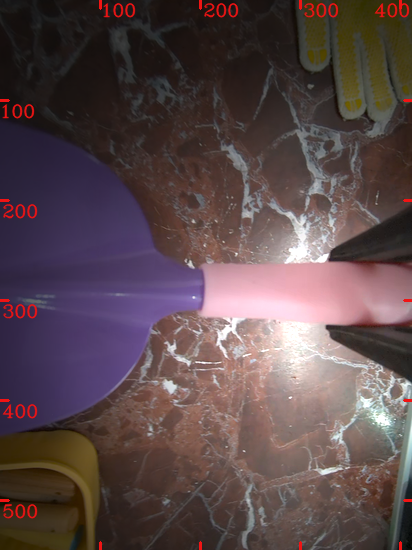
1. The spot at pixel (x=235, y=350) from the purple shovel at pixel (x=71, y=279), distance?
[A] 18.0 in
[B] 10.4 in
[B] 10.4 in
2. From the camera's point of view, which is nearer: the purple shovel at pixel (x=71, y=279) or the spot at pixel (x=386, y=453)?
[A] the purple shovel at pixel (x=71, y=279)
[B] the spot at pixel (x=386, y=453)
[A] the purple shovel at pixel (x=71, y=279)
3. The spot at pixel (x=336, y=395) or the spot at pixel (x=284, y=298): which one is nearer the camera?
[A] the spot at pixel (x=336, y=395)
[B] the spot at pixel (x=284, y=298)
[B] the spot at pixel (x=284, y=298)
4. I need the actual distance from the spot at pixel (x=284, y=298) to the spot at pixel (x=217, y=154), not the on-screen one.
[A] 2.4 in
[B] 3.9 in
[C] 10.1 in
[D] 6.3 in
[C] 10.1 in
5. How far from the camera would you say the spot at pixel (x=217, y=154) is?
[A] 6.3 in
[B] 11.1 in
[B] 11.1 in
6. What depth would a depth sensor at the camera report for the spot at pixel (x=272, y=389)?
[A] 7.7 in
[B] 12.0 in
[B] 12.0 in
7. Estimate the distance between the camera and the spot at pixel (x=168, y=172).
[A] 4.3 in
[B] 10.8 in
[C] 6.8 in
[B] 10.8 in
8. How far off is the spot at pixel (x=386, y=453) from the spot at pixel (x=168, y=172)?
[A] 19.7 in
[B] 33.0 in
[A] 19.7 in
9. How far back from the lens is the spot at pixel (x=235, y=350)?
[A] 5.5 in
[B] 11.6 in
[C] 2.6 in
[B] 11.6 in
